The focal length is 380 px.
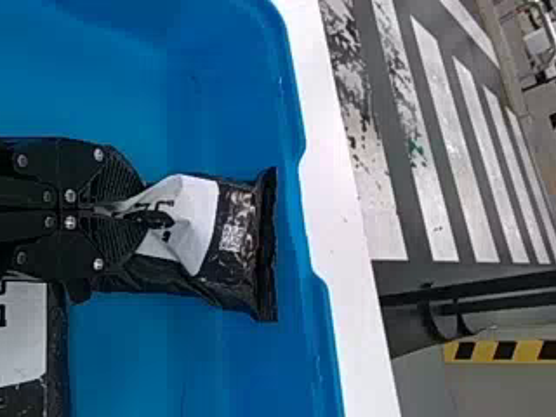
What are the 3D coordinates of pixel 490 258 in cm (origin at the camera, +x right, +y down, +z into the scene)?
(165.9, 38.8, 300.4)

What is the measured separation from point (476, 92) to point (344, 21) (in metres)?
2.666

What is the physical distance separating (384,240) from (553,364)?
2.836 ft

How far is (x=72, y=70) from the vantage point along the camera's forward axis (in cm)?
23.0

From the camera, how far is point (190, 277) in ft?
0.634

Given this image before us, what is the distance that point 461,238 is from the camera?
2.693m

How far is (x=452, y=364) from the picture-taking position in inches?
76.25

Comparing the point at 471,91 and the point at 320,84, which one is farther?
the point at 471,91

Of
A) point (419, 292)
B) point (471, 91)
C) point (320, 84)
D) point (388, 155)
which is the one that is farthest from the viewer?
point (471, 91)

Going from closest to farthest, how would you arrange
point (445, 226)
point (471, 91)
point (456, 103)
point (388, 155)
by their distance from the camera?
point (388, 155) < point (445, 226) < point (456, 103) < point (471, 91)

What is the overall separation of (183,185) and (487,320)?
9.273 feet

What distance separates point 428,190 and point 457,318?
0.823 meters

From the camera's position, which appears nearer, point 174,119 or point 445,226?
point 174,119

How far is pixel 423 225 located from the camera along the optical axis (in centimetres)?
230.9

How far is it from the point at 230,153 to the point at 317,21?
31.2 centimetres

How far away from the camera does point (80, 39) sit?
23.9 cm

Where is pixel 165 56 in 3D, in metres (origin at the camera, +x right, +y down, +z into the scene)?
(-0.085, -0.115, 0.280)

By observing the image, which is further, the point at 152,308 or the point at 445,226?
the point at 445,226

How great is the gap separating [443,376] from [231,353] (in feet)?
6.645

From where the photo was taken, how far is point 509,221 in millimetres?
3728

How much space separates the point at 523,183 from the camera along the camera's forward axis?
15.193ft

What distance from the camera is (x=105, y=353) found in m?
0.198

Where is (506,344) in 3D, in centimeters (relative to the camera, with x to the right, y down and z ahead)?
(106.7, 63.9, 179.9)
